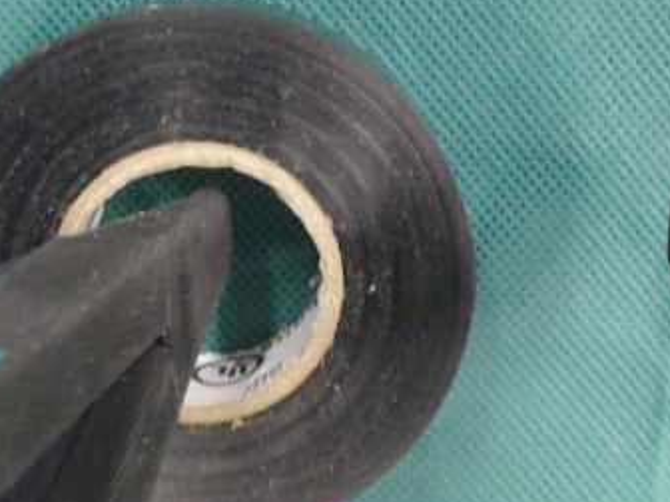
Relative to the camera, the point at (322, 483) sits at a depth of 164 millimeters.
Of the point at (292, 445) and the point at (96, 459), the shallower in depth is the point at (96, 459).
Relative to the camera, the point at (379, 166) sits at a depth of 152 millimeters.
